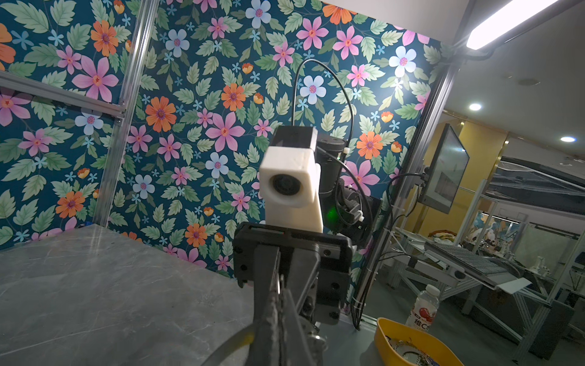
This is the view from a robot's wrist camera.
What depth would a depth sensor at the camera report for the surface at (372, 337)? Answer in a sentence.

From where the picture was taken, the surface at (372, 337) is about 67.8 cm away.

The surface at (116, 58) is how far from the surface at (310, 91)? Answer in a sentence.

The straight-line distance between the surface at (310, 91) and the surface at (116, 58) is 64.4 cm.

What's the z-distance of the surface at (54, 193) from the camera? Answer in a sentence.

Looking through the camera, the surface at (54, 193) is about 61.6 cm away.

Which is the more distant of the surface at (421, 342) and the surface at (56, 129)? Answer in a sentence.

Depth comparison of the surface at (421, 342) and the surface at (56, 129): the farther is the surface at (421, 342).

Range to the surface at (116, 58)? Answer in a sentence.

From the lens, the surface at (116, 58) is about 66.8 cm away.

